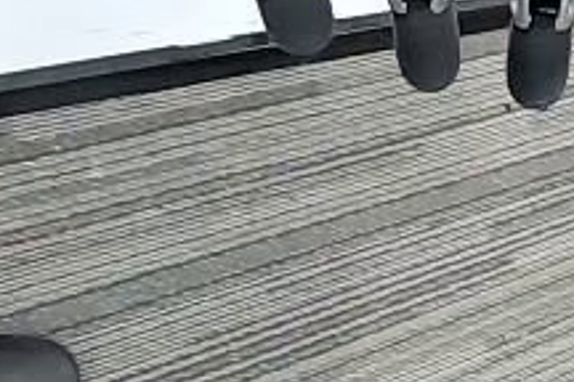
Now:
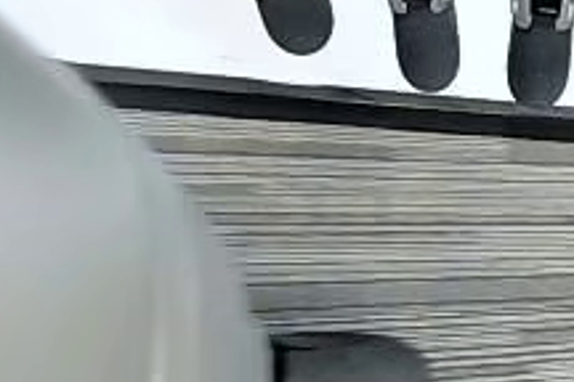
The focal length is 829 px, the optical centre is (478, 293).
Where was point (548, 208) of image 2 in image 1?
[483, 100]
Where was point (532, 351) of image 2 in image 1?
[504, 241]
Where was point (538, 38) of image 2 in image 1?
on the gripper
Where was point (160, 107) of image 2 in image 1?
[81, 99]
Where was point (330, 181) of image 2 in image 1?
[269, 129]
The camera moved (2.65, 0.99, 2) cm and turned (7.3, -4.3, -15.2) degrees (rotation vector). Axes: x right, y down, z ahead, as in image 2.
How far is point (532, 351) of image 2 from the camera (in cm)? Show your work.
Match in image 1: (504, 241)
Lens distortion: small
With the camera's turn undone = (504, 241) rotated by (-7.3, 4.3, 15.2) degrees = (565, 363)
Disparity in x = 565 - 532 = 33 px
Pixels from centre = 565 - 478 = 87 px
Depth = (focal length * move right - pixels from centre * move ahead) / disparity = (829 * 2.65 - 87 * 2) / 33 = (2196.85 - 174) / 33 = 2022.85 / 33 = 61.3 cm
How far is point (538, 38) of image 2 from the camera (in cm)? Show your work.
Match in image 1: it moves with the camera, so can't triangulate
Depth: about 17.6 cm
